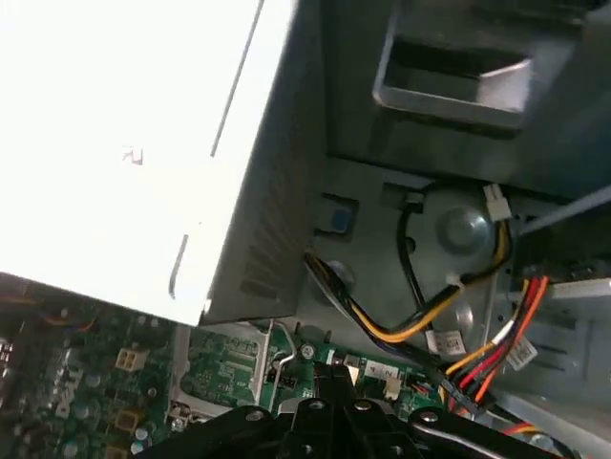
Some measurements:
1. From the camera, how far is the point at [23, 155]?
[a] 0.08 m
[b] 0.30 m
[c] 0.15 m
a
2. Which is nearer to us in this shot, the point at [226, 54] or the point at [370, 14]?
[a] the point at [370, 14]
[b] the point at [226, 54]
b
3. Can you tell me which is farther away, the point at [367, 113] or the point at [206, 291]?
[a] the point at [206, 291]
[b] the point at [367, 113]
b
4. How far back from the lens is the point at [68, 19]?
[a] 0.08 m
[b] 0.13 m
a
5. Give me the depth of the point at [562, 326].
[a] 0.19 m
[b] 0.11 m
a
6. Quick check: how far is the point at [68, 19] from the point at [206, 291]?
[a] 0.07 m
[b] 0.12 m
a
